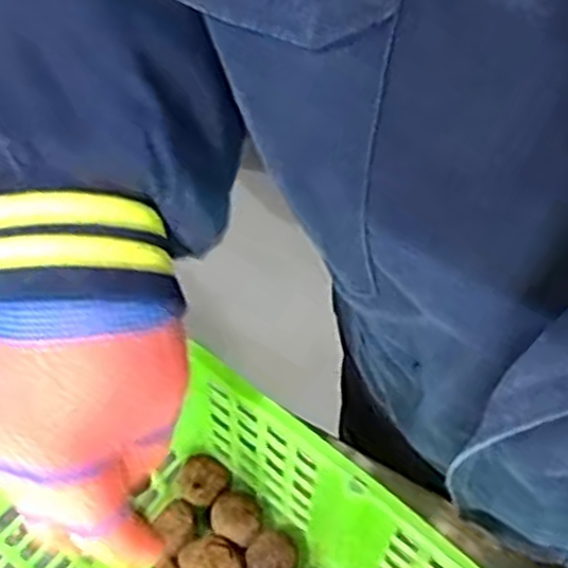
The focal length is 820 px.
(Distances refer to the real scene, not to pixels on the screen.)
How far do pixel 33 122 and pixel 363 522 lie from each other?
0.20 meters

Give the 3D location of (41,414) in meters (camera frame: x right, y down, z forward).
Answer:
(-0.075, 0.041, 0.264)

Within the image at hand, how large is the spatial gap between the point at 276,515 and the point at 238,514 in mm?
26

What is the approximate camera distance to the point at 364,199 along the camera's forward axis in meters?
0.20

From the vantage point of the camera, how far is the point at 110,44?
258 mm

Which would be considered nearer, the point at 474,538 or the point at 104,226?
the point at 104,226

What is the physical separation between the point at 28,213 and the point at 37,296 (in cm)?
2.5

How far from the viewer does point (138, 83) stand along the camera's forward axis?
0.26 meters

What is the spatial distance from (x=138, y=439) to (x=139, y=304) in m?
0.05

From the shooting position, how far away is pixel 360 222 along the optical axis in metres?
0.21

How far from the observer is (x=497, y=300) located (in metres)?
0.19

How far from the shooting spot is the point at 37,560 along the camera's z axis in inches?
14.48

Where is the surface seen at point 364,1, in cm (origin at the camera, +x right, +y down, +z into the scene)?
(1.6, -5.6, 16.5)

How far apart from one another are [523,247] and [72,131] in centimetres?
14.5

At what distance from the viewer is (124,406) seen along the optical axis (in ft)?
0.90

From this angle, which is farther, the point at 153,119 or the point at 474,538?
the point at 474,538

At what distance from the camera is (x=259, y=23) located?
0.587ft

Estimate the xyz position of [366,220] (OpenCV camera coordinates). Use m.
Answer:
(0.021, -0.016, 0.204)

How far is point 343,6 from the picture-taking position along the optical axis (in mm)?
168

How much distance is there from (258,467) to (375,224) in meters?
0.21
